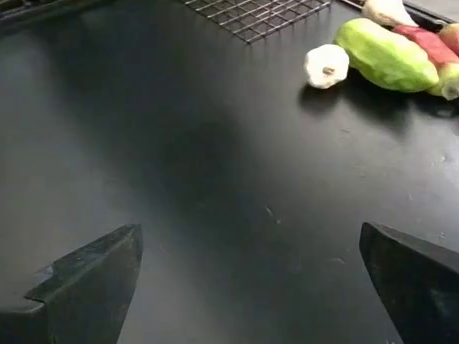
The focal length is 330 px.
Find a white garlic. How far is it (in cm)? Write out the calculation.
Position in the image: (326, 65)
Endpoints: (305, 71), (348, 61)
Size in pixels = sqrt((348 - 305)^2 + (71 - 61)^2) = 44 px
True size ≈ 4.3 cm
Depth = focal length * true size / size in pixels = 330 * 4.3 / 44 = 32.2 cm
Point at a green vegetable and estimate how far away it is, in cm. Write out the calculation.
Position in the image: (388, 59)
Endpoints: (336, 34), (435, 83)
Size in pixels = sqrt((435 - 336)^2 + (83 - 34)^2) = 110 px
True size ≈ 11.8 cm
Depth = focal length * true size / size in pixels = 330 * 11.8 / 110 = 35.4 cm
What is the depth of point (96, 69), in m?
0.40
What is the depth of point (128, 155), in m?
0.31
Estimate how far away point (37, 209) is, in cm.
28.0
